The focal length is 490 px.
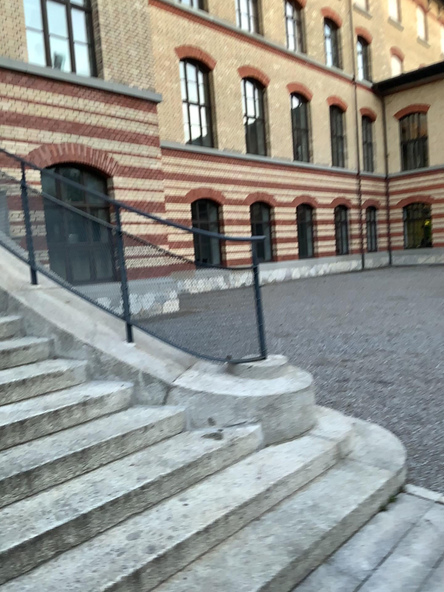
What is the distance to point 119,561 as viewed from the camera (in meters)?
2.02

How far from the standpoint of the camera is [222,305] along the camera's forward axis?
3390 mm

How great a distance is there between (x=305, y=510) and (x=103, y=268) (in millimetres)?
2118

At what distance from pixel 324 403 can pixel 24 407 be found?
2.76 metres

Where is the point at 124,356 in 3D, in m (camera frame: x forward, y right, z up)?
(3.24, -0.64, -0.40)

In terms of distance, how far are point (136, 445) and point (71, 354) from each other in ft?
3.00

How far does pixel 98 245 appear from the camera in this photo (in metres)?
3.61

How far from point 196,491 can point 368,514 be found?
947mm

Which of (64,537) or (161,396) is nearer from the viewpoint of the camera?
(64,537)

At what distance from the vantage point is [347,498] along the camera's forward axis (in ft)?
8.66

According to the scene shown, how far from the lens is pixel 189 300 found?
3393 mm

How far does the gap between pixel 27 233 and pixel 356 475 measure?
10.4ft

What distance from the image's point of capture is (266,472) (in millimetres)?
2695

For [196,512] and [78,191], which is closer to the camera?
[196,512]

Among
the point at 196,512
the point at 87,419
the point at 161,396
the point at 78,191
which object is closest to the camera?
the point at 196,512

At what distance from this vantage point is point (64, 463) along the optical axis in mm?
2470

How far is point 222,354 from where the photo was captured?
11.1ft

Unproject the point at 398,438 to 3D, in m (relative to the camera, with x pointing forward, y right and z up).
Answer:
(3.85, 1.37, -1.10)

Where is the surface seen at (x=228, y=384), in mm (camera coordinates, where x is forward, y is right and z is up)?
(3144, 45, -564)

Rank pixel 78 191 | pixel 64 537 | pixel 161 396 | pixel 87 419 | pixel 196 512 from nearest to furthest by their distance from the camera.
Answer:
pixel 64 537
pixel 196 512
pixel 87 419
pixel 161 396
pixel 78 191

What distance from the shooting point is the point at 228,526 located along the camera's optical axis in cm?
240

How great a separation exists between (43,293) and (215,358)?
1405 mm

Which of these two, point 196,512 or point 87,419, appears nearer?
point 196,512
